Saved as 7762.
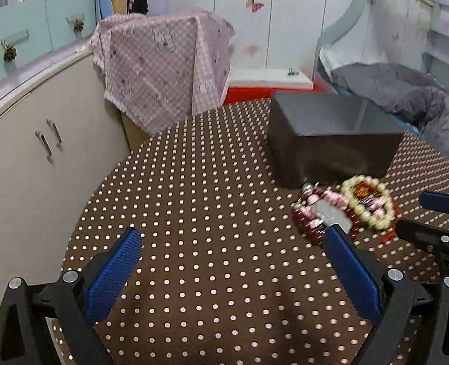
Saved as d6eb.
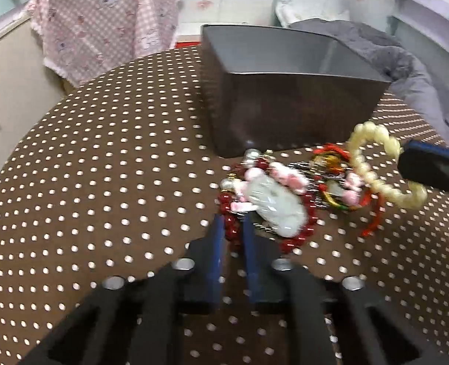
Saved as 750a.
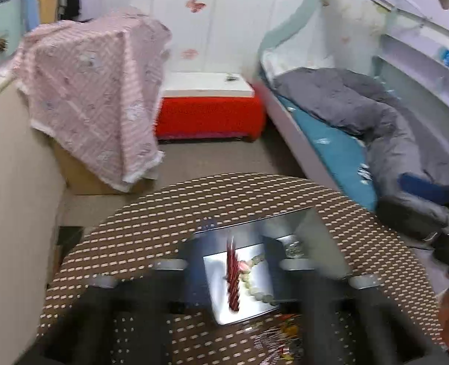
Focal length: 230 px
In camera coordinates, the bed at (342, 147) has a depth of 0.970 m.
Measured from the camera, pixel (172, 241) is 0.272 m away.
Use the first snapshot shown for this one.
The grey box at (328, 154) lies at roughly 0.199 m from the camera.
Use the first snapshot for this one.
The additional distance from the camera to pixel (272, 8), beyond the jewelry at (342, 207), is 1.009 m.
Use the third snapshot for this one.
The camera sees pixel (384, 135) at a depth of 0.852 m.
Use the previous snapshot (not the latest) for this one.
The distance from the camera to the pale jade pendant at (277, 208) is 0.130 m.
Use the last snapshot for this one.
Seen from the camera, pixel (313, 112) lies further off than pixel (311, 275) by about 1.044 m.
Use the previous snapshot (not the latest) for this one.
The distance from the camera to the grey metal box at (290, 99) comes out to 0.131 m.
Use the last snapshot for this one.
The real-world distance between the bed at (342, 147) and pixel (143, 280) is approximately 1.090 m.
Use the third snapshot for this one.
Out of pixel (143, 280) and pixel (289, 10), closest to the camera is pixel (143, 280).
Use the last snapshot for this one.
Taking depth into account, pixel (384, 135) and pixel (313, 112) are 0.404 m apart.
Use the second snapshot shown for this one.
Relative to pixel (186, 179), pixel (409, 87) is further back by 0.465 m.
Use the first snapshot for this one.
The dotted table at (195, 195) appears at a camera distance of 0.227 m.
